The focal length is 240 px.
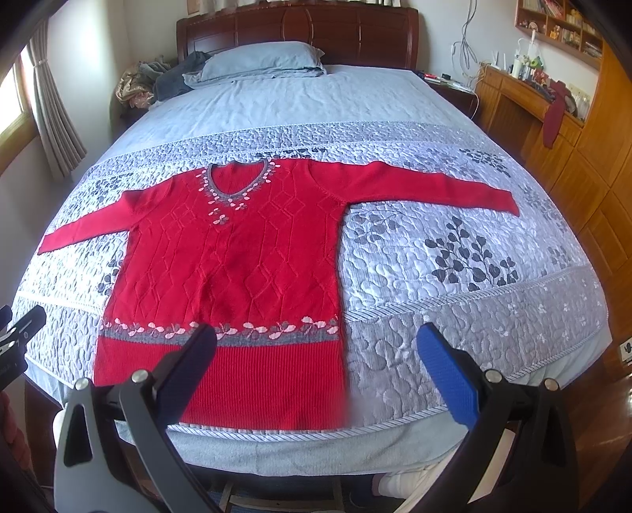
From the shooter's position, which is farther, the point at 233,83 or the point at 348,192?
the point at 233,83

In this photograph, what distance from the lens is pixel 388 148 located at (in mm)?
594

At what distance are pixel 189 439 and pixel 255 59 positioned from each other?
5.350 ft

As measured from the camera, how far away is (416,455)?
21.7 cm

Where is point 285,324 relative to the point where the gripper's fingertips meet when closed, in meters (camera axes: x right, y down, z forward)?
(-0.042, 0.049, 0.183)

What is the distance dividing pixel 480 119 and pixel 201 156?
7.590 ft

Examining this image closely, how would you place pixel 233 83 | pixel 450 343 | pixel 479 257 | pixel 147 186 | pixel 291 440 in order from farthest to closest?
pixel 233 83
pixel 147 186
pixel 479 257
pixel 450 343
pixel 291 440

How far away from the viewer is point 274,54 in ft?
3.331

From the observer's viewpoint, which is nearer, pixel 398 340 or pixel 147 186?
pixel 398 340

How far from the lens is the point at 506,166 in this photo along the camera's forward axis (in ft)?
1.843

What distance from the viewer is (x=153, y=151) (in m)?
0.655

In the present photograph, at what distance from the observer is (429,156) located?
56.5 cm

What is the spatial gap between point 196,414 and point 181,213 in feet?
1.283

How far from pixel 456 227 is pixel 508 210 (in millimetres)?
196

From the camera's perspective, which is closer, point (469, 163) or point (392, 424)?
point (392, 424)

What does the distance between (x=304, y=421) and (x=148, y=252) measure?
1.304ft

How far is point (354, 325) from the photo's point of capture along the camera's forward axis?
311 millimetres

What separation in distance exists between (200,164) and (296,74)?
91.9cm

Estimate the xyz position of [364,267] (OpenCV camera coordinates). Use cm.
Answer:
(7.3, 1.1, 36.8)

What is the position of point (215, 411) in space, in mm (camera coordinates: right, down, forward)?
(-128, 192, 244)

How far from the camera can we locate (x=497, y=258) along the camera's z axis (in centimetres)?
36.4

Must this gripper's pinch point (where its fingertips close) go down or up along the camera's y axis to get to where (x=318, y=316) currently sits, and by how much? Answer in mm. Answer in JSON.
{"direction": "down", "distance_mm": 39}

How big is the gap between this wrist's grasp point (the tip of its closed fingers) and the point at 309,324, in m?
0.187

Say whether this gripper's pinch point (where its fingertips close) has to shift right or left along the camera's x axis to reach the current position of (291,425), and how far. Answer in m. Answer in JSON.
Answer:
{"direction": "left", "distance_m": 0.032}

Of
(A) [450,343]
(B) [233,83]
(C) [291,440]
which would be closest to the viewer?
(C) [291,440]

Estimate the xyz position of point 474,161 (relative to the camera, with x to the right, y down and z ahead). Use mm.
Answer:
(459, -286, 559)

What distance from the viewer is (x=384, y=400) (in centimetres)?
25.4
